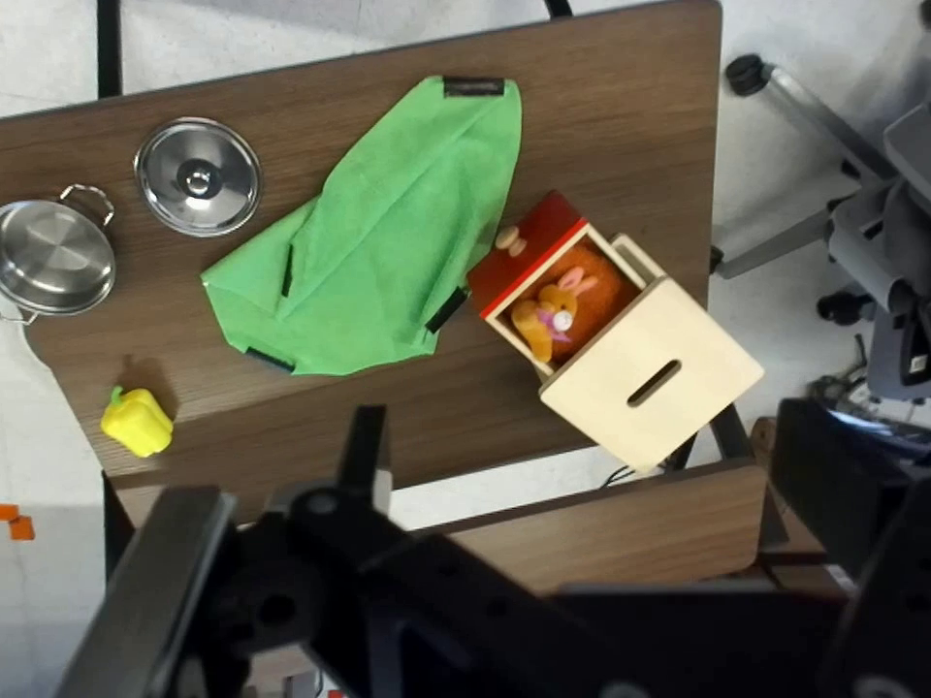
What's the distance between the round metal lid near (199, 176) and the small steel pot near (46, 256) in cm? 14.6 centimeters
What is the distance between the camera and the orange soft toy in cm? 55.7 centimeters
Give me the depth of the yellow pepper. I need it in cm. 64.7 centimeters
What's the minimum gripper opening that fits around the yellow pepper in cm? 6.7 centimeters
